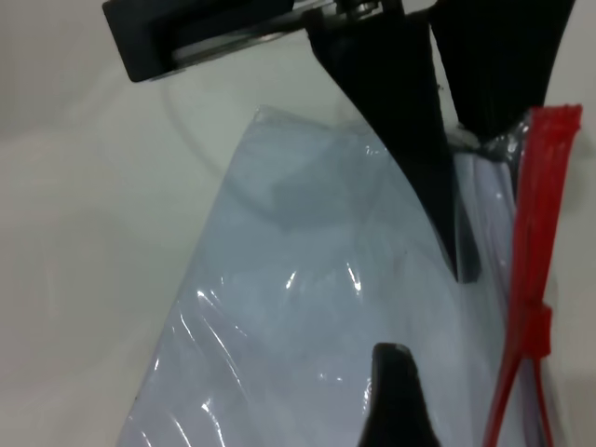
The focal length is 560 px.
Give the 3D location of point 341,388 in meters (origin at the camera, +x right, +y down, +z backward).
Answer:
(0.022, 0.074, -0.263)

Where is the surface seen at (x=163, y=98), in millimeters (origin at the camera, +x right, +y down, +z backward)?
(-75, -76, -332)

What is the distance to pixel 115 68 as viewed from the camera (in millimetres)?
347

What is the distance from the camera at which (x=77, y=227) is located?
12.57 inches

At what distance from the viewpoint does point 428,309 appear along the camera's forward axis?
0.265m

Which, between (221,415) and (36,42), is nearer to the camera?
(221,415)

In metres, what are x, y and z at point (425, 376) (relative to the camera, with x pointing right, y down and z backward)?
(0.060, 0.067, -0.257)

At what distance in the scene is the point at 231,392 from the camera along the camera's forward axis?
0.899 feet

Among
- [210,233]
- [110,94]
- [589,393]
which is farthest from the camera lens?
[110,94]

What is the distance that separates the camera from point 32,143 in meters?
0.344

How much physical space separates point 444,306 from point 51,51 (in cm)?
28.5

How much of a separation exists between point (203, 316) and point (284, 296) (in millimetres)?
43

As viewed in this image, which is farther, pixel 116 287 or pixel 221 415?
pixel 116 287

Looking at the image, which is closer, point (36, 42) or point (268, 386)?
point (268, 386)

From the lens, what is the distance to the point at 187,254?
0.983 feet

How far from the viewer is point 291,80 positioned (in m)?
0.316

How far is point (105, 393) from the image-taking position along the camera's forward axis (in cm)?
28.7

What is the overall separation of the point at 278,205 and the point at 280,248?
0.023 meters

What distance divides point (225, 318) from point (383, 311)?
0.079m

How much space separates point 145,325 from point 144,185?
78mm

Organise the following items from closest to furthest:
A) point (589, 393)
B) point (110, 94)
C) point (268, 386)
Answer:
point (589, 393) → point (268, 386) → point (110, 94)

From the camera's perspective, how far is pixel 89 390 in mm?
289

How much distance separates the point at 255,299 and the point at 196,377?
0.156 ft
